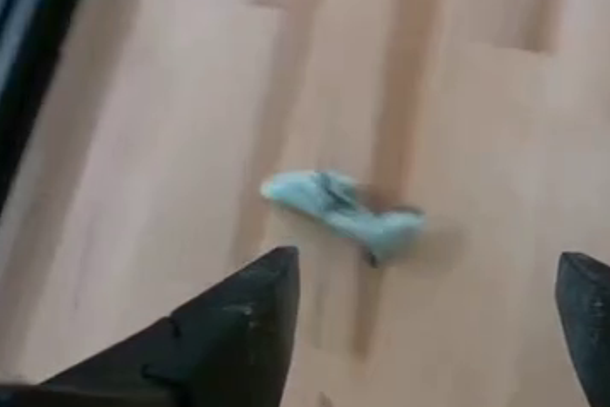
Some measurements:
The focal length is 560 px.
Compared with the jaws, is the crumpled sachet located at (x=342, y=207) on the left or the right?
Left.
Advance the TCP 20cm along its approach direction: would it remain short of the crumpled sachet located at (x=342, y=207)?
No.
